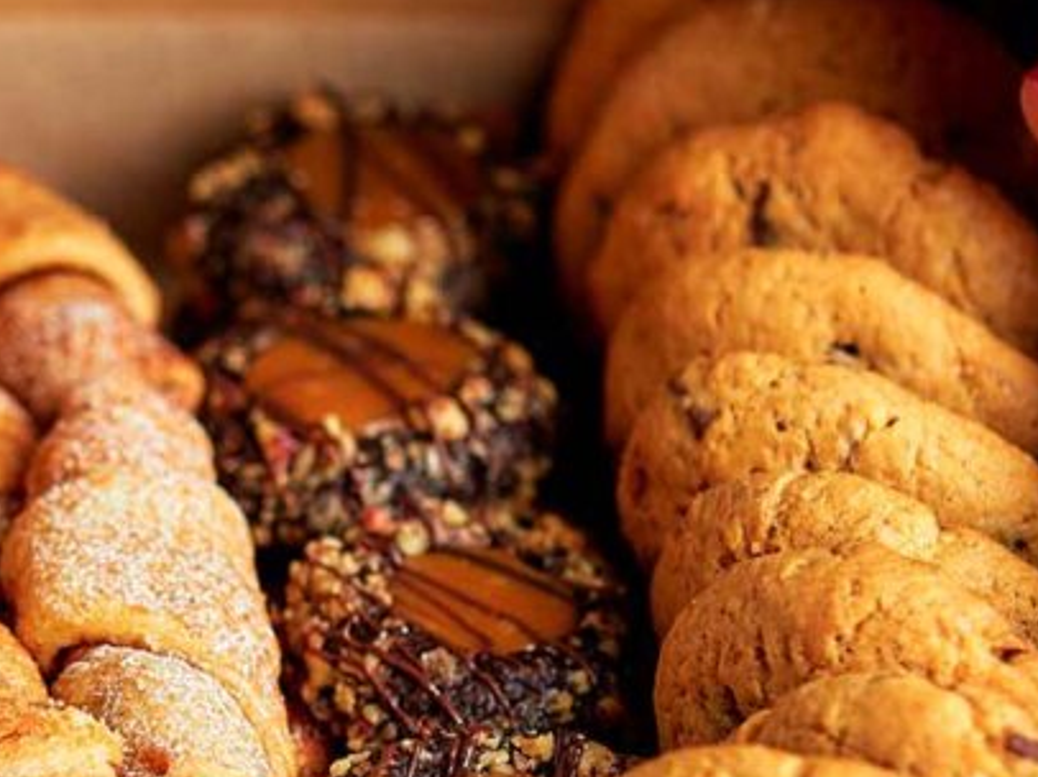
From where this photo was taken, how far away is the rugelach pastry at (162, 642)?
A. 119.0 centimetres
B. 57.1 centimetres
B

